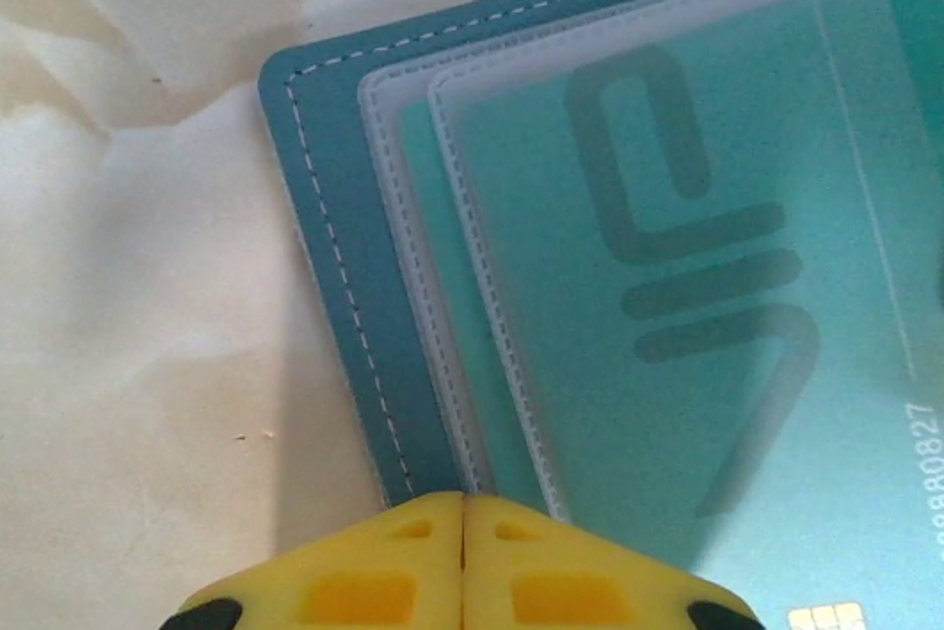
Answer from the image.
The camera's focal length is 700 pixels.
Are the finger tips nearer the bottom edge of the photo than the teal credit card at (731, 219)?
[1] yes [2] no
1

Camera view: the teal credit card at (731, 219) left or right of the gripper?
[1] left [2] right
2

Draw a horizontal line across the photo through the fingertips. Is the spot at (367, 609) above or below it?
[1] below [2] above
1

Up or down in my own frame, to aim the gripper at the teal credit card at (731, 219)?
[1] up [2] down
1

